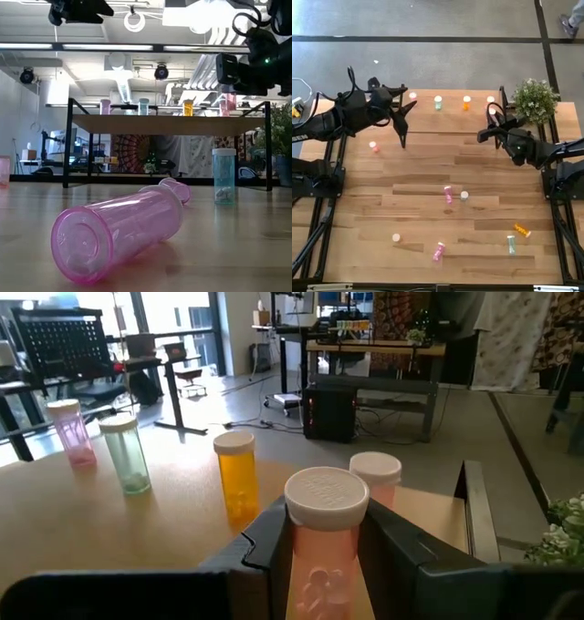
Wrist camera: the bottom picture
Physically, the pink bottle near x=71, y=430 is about 2.6 in in length.
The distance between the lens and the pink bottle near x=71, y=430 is 10.9 in.
